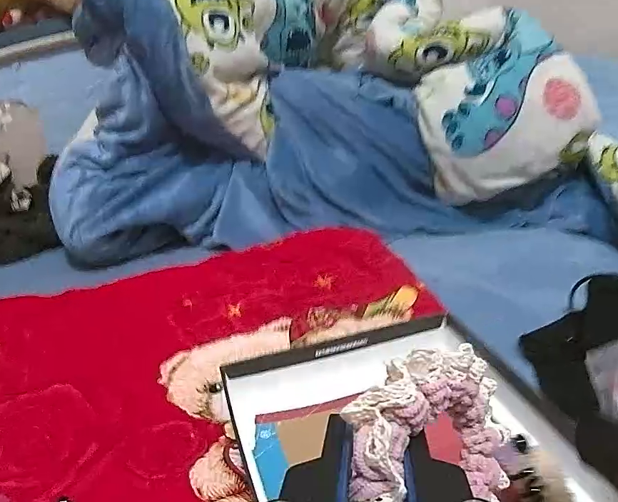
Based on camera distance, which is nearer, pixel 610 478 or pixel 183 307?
pixel 610 478

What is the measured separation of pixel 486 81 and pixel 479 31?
0.149 metres

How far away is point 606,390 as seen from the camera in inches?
4.34

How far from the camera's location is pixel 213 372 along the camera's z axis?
0.394m

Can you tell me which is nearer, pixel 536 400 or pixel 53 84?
pixel 536 400

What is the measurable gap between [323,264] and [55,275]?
18.70 inches

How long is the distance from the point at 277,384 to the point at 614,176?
2.474 ft

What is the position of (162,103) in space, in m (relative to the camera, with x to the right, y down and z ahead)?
(-0.246, -0.247, 0.670)

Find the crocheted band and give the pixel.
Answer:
(427, 402)

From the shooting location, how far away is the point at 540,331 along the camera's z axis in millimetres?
415

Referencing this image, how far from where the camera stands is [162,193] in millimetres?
704

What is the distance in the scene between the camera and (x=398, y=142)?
2.566 ft

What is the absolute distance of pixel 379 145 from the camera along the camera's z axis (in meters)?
0.778

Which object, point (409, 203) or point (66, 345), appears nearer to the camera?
point (66, 345)

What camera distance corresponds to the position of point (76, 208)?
649 mm

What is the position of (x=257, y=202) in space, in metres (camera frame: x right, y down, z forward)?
(-0.086, -0.082, 0.727)

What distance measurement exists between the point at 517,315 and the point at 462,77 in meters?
0.485

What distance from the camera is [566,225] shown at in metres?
0.737
